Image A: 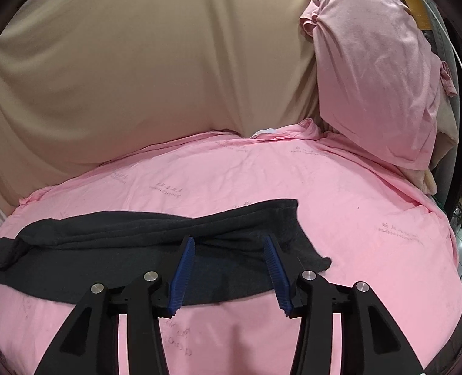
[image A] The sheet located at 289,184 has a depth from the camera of 0.342 metres.
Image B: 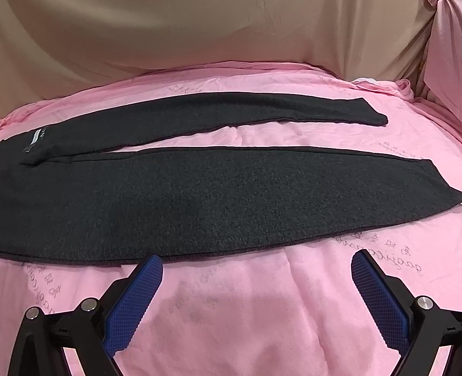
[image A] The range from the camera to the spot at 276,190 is 0.334 metres.
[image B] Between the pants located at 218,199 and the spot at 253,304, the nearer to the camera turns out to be the spot at 253,304.
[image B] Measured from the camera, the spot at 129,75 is 0.546 metres away.
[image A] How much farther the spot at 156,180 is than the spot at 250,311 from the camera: 0.275 metres.
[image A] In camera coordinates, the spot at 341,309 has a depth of 0.060 metres.
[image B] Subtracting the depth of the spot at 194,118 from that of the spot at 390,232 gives -0.180 metres.
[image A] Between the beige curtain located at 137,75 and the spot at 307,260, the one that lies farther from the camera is the beige curtain located at 137,75.
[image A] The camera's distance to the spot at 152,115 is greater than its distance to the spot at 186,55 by 0.108 metres.
